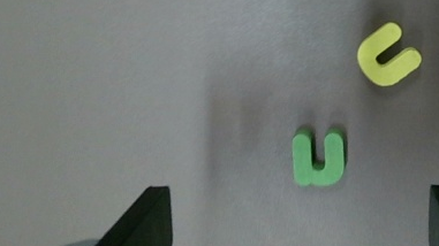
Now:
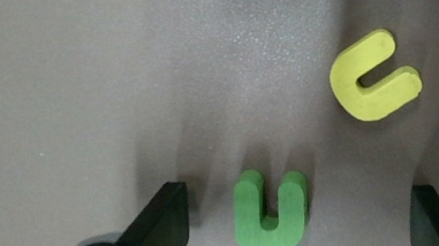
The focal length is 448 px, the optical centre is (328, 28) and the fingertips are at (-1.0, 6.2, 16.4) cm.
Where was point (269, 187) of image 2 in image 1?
[316, 140]
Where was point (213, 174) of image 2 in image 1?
[276, 129]
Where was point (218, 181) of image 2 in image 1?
[280, 134]
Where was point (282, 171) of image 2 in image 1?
[326, 127]
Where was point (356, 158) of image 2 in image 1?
[379, 114]
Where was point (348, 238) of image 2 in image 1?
[376, 176]
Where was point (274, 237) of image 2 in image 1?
[322, 175]
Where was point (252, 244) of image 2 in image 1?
[307, 181]
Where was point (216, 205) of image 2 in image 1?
[279, 153]
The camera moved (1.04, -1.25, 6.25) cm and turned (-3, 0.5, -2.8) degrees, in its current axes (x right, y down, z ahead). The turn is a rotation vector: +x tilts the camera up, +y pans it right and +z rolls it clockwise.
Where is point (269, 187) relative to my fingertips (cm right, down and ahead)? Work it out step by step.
Same point in image 1: (316, 140)
Lens distortion: small
Corrected for the turn = (316, 140) rotated by (3, -0.5, 2.8) degrees = (307, 115)
Parallax in y = 115 − 187 = -72 px
Pixels from centre = 115 − 28 = 87 px
Depth = (focal length × move down − pixels from centre × move ahead) ÷ parallax = (448 × (-1.25) − 87 × 6.25) ÷ (-72) = (-560 − 543.75) ÷ (-72) = -1103.75 ÷ (-72) = 15.3 cm
Right of the camera = (x − centre x) × depth ÷ focal length = (269 − 328) × 15.3 ÷ 448 = -2.0 cm
Down from the camera = (y − centre y) × depth ÷ focal length = (187 − 28) × 15.3 ÷ 448 = 5.4 cm
Offset = (right, down, depth) − fingertips = (-2.0, 5.4, 15.3) − (-1.0, 6.2, 16.4) = (-1.0, -0.8, -1.1) cm
Would the fingertips close on that exact spot? yes
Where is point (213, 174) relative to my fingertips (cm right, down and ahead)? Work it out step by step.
Same point in image 1: (276, 129)
Lens distortion: small
Corrected for the turn = (276, 129) rotated by (3, -0.5, 2.8) degrees = (268, 102)
Parallax in y = 102 − 174 = -72 px
Pixels from centre = 102 − 28 = 74 px
Depth = (focal length × move down − pixels from centre × move ahead) ÷ parallax = (448 × (-1.25) − 74 × 6.25) ÷ (-72) = (-560 − 462.5) ÷ (-72) = -1022.5 ÷ (-72) = 14.2 cm
Right of the camera = (x − centre x) × depth ÷ focal length = (213 − 328) × 14.2 ÷ 448 = -3.6 cm
Down from the camera = (y − centre y) × depth ÷ focal length = (174 − 28) × 14.2 ÷ 448 = 4.6 cm
Offset = (right, down, depth) − fingertips = (-3.6, 4.6, 14.2) − (-1.0, 6.2, 16.4) = (-2.6, -1.6, -2.2) cm
Would the fingertips close on that exact spot? maybe
